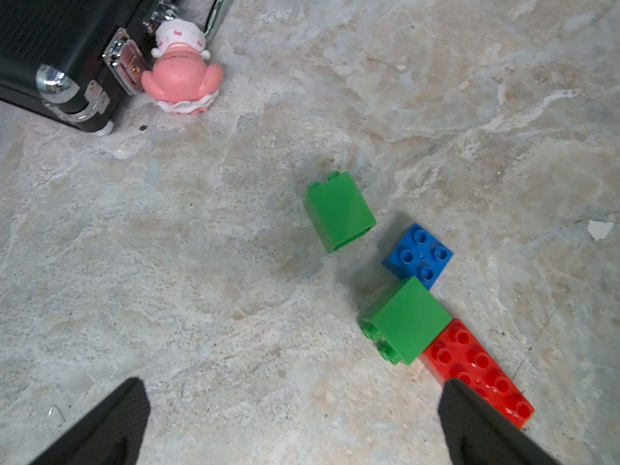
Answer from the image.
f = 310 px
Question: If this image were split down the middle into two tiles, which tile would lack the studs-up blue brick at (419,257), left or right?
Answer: left

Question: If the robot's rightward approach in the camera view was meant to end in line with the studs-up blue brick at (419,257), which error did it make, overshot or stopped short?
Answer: stopped short

